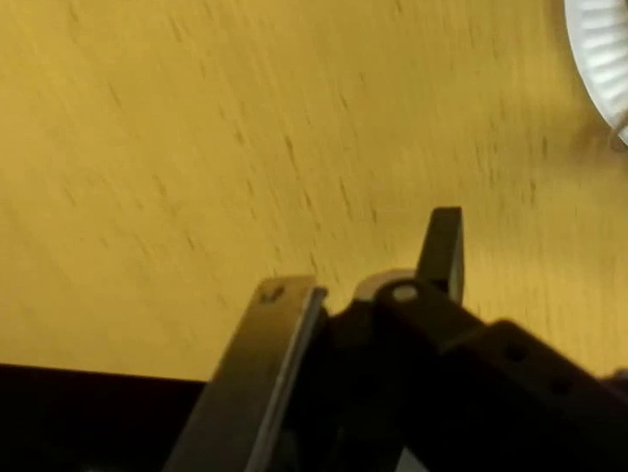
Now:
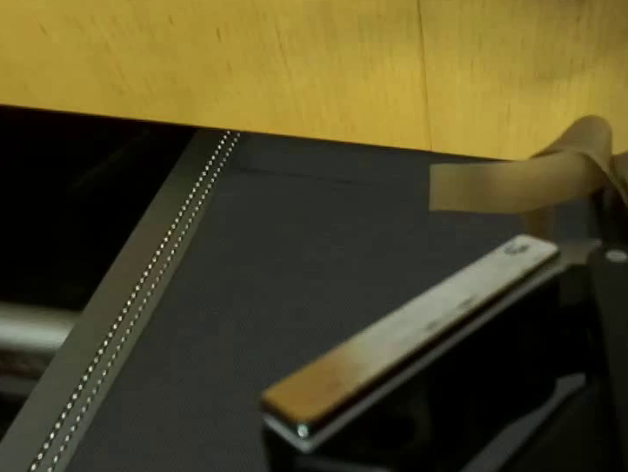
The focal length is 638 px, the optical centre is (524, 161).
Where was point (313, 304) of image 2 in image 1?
out of view
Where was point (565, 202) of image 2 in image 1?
moved
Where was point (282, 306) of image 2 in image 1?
out of view
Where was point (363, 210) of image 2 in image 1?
out of view
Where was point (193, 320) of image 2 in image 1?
out of view
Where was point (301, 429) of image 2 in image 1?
on the gripper
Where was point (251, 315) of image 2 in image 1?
out of view
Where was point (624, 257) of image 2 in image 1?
on the gripper
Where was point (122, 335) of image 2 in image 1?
out of view
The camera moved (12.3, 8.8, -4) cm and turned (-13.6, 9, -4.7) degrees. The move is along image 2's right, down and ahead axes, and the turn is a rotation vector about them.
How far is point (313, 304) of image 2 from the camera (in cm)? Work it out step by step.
Match in image 1: out of view, so can't triangulate
Depth: about 51.3 cm
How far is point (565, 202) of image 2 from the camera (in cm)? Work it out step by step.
Match in image 1: it moved, so can't triangulate
Depth: about 17.5 cm
